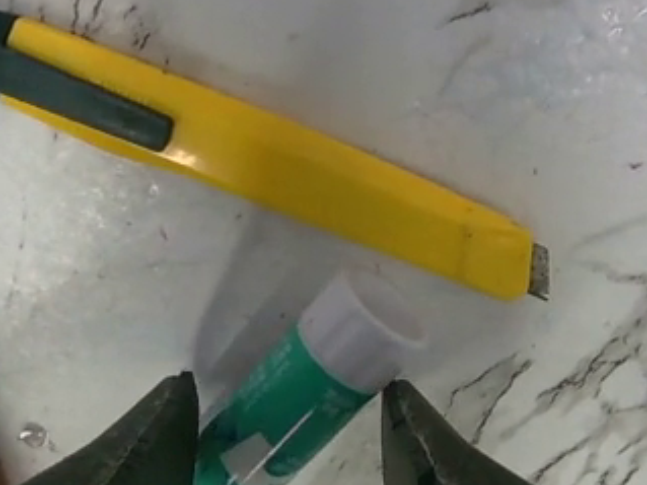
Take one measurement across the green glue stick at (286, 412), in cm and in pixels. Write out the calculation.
True size ~ 1.8 cm
Opposite edges: (250, 376), (321, 447)
Size in the image = sqrt((321 - 250)**2 + (447 - 376)**2) = 100 px
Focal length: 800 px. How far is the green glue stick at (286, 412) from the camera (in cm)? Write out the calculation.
Distance = focal length * true size / size in the image = 800 * 1.8 / 100 = 14.4 cm
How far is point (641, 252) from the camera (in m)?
0.141
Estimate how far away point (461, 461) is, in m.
0.104
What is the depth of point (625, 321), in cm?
14.8
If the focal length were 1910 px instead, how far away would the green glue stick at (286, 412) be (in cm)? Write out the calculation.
Distance = focal length * true size / size in the image = 1910 * 1.8 / 100 = 34.4 cm
